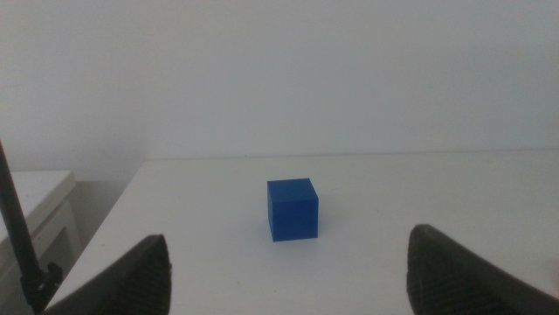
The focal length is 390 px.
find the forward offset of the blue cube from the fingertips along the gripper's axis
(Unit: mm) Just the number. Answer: 307
